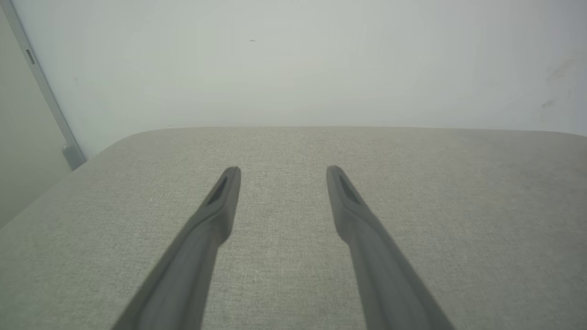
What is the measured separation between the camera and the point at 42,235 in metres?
0.248

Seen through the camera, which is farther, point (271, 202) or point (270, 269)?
point (271, 202)

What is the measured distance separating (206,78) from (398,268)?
66.8cm

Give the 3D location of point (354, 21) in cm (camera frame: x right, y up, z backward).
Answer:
(14.8, 34.8, -53.1)

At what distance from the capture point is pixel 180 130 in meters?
0.493

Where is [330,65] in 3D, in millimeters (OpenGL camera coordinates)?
(97, 262, -587)

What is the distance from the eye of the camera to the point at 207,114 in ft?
2.195

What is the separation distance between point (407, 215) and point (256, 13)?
0.546 meters

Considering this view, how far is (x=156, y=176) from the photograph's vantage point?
1.095 feet

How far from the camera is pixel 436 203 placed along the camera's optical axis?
0.277 m

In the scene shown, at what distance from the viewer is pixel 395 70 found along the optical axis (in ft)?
1.934

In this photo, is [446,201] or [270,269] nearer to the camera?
[270,269]

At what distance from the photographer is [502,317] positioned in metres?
0.181

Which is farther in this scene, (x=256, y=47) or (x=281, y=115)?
(x=281, y=115)

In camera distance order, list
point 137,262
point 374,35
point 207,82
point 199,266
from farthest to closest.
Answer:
point 207,82, point 374,35, point 137,262, point 199,266

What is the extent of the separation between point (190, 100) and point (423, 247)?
658mm

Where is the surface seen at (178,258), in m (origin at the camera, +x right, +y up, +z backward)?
(-0.033, -0.026, -0.064)

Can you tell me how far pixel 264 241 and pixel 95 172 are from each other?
0.321 metres

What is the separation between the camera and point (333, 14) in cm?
52.5

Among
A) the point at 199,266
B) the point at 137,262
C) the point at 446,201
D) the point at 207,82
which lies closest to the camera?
the point at 199,266

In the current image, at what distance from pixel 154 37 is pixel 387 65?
0.610 metres

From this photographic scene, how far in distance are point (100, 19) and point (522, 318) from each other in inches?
36.12

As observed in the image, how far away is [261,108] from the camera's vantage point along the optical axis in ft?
2.140
